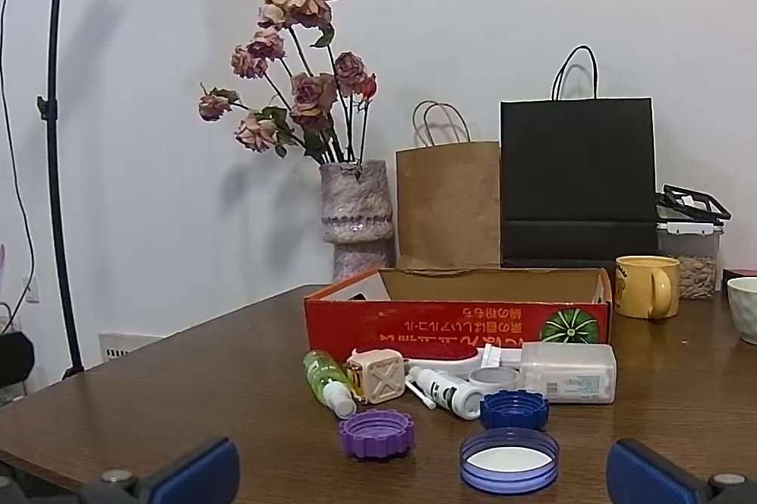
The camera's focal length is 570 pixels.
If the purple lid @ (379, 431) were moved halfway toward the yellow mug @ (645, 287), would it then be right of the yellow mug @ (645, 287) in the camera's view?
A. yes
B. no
B
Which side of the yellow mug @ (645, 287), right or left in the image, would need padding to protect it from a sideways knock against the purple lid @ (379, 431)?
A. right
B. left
B
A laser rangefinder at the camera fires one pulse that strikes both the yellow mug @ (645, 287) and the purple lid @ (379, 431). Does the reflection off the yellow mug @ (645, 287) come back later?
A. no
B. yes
B
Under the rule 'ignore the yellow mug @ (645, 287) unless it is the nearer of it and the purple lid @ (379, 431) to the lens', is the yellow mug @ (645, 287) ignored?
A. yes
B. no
A
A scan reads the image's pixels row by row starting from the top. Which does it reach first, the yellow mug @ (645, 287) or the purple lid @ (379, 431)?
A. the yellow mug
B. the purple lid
A
